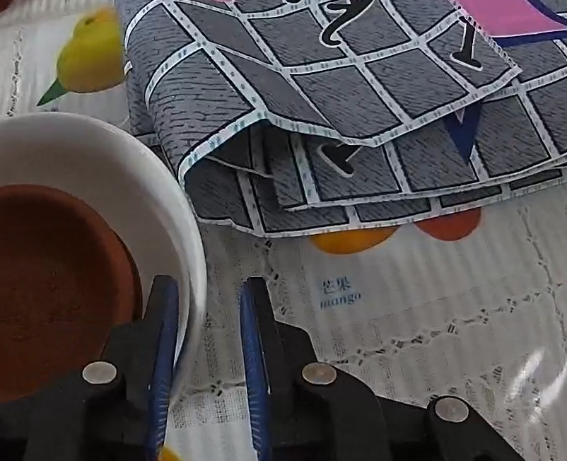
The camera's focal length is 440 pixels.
Range to point (119, 131)?
=> 12.6 cm
Can you tell if point (433, 45) is closer to the camera than point (215, 411)? Answer yes or no.
=> No
How much distance lies between point (433, 45) and point (119, 131), point to point?
=> 15.4 cm
Estimate the true distance between point (215, 411) and point (375, 404).
=> 9.3 cm
How far is point (509, 61) from me, looking through this camera?
=> 18.3 cm
How distant is point (503, 428) from point (509, 61)?
=> 16.4 cm
Please report the distance between the lens and point (157, 402).
=> 7.5 cm
Find the depth of point (503, 428).
=> 14.8 cm
